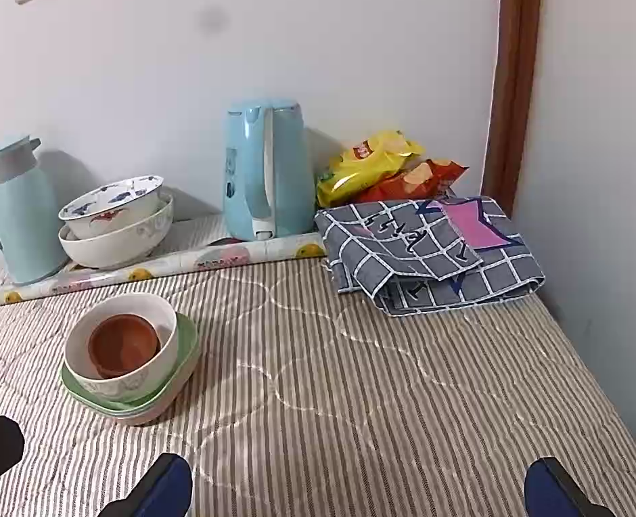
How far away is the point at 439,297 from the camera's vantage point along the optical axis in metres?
0.495

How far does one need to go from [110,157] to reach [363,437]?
627 mm

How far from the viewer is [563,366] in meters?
0.396

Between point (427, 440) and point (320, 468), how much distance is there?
3.89 inches

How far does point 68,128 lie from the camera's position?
24.55 inches

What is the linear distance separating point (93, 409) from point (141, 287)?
239mm

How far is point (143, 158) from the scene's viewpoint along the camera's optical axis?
0.678 m

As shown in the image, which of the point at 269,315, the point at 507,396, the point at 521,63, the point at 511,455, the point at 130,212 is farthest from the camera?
the point at 521,63

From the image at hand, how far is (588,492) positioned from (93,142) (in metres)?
0.847

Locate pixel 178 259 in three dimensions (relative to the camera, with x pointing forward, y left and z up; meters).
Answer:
(0.568, 0.196, 0.004)

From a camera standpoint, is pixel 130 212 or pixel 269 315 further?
pixel 130 212

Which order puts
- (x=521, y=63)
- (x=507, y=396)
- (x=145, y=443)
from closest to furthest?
(x=145, y=443), (x=507, y=396), (x=521, y=63)

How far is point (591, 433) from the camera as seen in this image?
317mm

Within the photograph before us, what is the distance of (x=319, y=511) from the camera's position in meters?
0.280

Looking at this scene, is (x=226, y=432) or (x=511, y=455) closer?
(x=511, y=455)

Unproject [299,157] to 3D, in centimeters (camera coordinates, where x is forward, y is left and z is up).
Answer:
(59.2, 2.8, 14.7)

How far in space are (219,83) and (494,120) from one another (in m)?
0.491

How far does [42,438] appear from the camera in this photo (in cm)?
34.4

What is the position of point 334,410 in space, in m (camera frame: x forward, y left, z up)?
(0.367, -0.014, -0.140)

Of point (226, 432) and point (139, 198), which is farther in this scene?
point (139, 198)

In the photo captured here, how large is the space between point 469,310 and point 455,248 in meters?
0.089

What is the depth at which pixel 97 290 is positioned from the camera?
560mm

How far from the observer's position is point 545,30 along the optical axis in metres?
0.556
